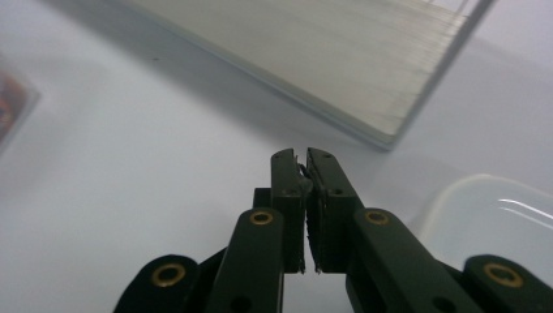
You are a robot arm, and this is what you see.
Tell me the distance from the camera to the translucent container @ 496,215. Answer in centimeters. No need to be exact. Answer in JSON.
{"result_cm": 17}
Tell me the distance from the viewpoint to pixel 74,29. Answer in centimeters. No need to be exact. Answer in JSON.
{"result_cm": 26}
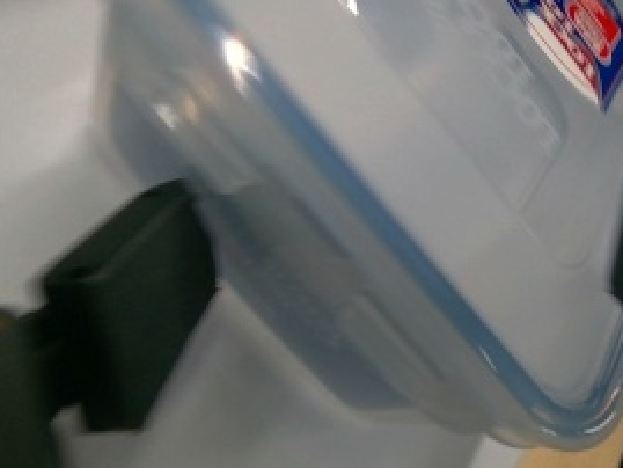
Tell me the distance from the camera to pixel 422,288. Answer in centimeters. No need to be exact. Answer in JSON.
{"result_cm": 8}
Tell me the distance from the viewpoint to pixel 186,140. Answer in centimeters. No need to be exact. Answer in JSON.
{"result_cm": 8}
